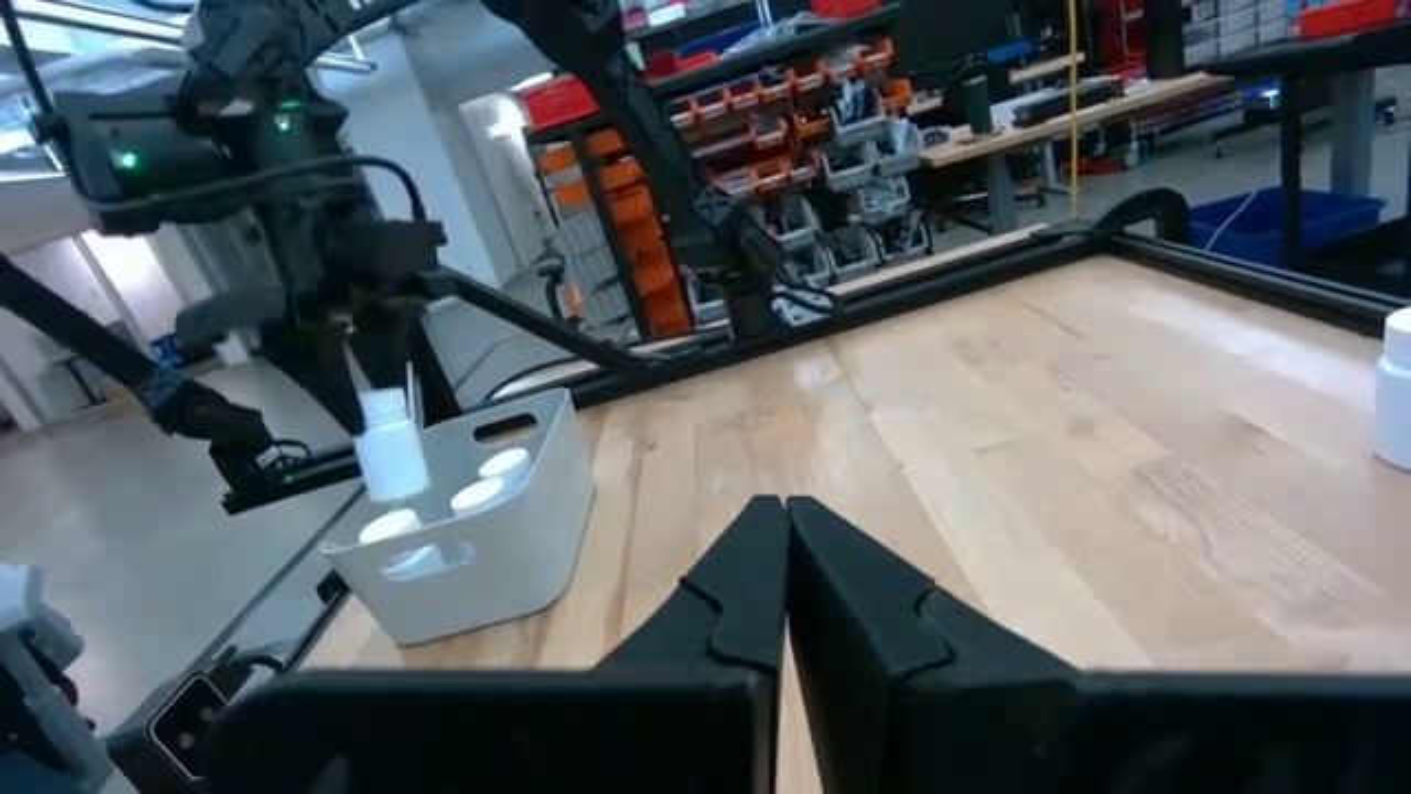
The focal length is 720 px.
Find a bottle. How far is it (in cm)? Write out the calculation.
Position in the image: (389, 442)
Opposite edges: (376, 392), (400, 499)
Size in pixels = sqrt((400 - 376)^2 + (499 - 392)^2) = 110 px
True size ≈ 7.3 cm
Distance from the camera = focal length * true size / size in pixels = 720 * 7.3 / 110 = 47.8 cm
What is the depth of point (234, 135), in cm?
43.4
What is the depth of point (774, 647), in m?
0.06
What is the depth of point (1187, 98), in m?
2.30
